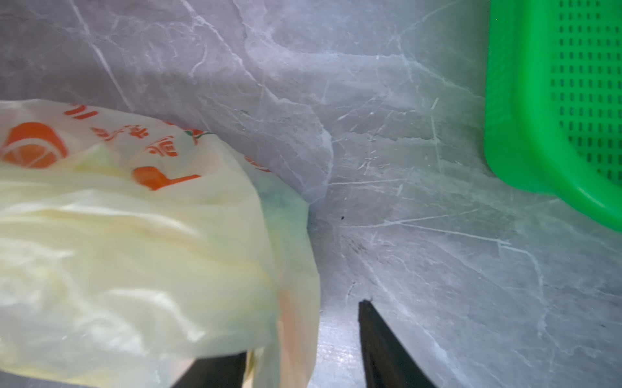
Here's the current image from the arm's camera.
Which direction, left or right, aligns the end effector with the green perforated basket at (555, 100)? Hmm, right.
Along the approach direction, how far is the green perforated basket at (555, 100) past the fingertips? Roughly 44 millimeters ahead of the tips.
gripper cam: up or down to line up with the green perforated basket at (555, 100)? Should be up.
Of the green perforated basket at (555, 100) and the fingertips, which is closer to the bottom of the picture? The fingertips are nearer the bottom of the picture than the green perforated basket at (555, 100).
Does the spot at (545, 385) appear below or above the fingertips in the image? In the image, the spot at (545, 385) is below the fingertips.
